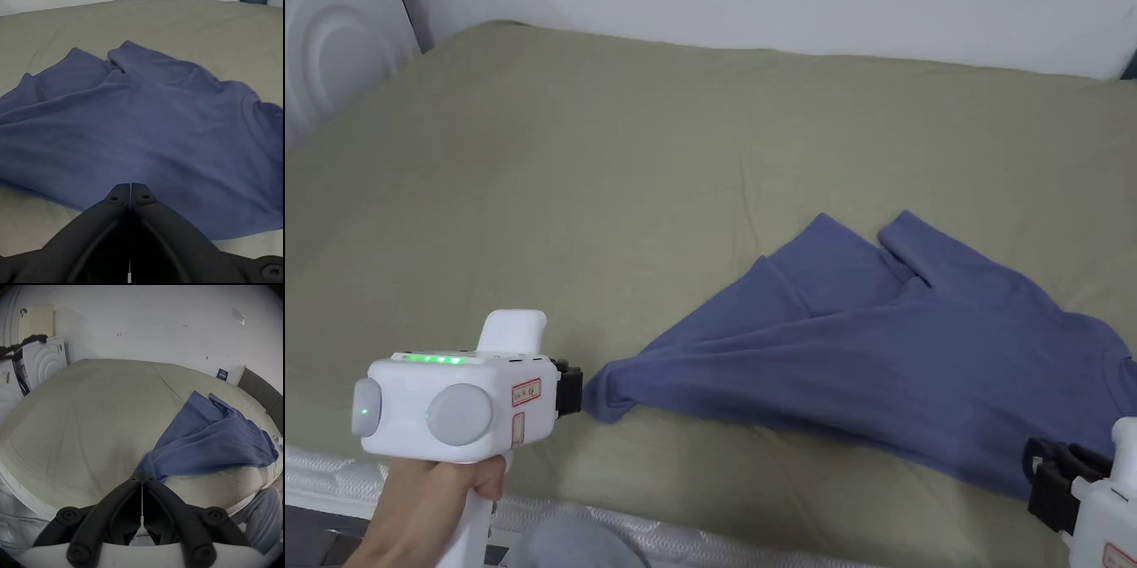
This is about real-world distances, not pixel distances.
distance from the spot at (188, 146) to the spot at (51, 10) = 1049 mm
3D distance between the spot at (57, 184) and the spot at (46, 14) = 945 mm
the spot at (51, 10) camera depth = 876 mm
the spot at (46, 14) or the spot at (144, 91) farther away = The spot at (46, 14)
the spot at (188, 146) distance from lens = 273 mm
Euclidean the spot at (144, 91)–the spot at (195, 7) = 656 mm
